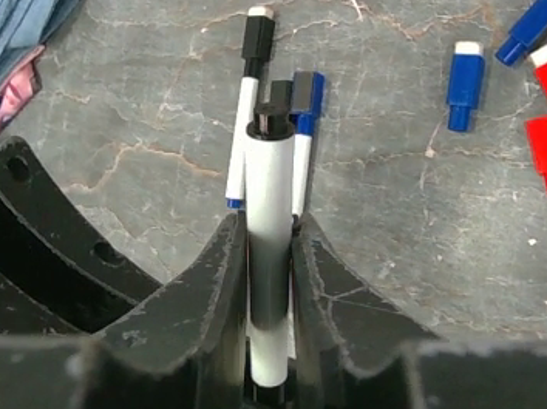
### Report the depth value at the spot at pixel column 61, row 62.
42.1 cm, roughly.

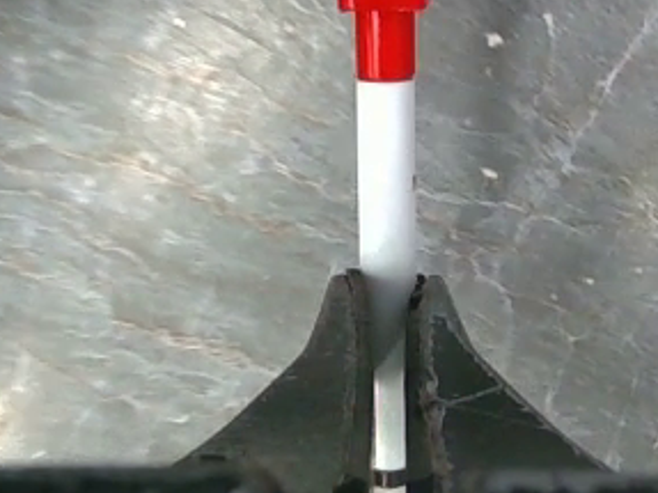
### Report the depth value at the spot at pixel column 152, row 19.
18.3 cm, roughly.

